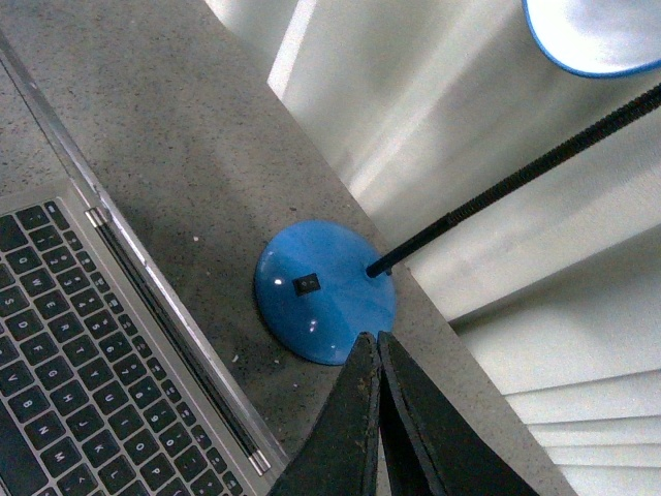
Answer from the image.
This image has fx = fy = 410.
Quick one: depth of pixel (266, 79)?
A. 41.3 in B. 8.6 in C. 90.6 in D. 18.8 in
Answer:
D
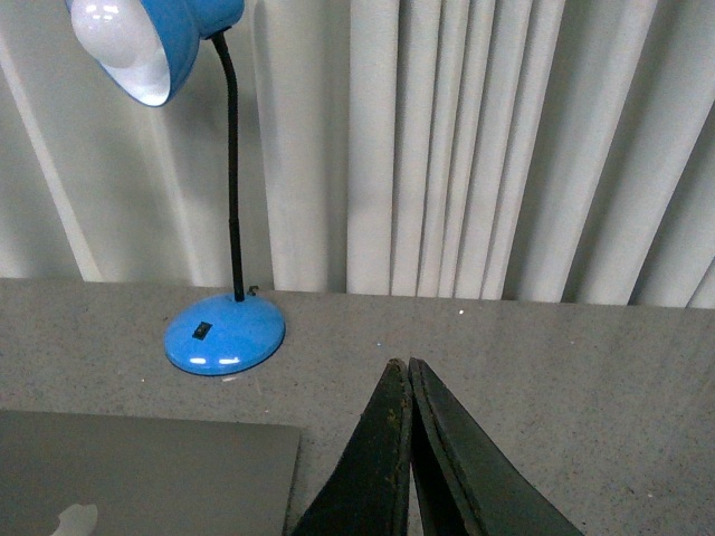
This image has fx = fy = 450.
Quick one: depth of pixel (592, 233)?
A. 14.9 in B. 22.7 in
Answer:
B
